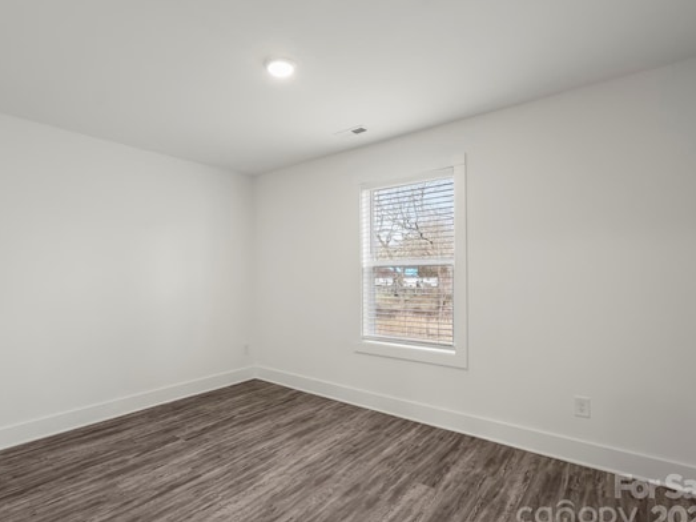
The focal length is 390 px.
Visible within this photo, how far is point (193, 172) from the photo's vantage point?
14.0ft

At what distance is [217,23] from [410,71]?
118 cm

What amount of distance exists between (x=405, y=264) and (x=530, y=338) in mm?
1232

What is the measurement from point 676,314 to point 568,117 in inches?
56.7

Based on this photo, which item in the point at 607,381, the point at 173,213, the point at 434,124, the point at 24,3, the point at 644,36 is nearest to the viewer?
the point at 24,3

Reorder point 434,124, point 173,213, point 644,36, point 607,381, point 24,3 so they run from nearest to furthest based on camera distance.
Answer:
point 24,3 < point 644,36 < point 607,381 < point 434,124 < point 173,213

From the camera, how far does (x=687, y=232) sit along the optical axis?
2.44 meters

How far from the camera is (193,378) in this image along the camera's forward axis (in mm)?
4175

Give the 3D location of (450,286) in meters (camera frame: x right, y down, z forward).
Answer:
(0.88, 0.23, 3.41)

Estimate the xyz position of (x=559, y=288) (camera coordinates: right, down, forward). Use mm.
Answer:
(1490, 196, 2843)

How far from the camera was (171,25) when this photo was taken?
6.50 feet

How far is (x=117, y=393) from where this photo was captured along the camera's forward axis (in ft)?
11.5

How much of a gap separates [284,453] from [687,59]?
3630 millimetres

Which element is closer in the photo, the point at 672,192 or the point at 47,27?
the point at 47,27

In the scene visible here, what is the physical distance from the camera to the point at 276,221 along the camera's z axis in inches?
184

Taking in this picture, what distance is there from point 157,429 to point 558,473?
304 cm

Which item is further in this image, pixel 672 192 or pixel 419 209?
pixel 419 209

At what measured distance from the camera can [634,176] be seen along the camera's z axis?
260 cm

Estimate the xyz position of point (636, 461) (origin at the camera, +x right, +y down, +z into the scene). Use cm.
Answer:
(181, 126, 253)

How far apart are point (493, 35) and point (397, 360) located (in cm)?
261

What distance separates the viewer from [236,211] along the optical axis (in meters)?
4.74

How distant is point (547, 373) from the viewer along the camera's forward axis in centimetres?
287
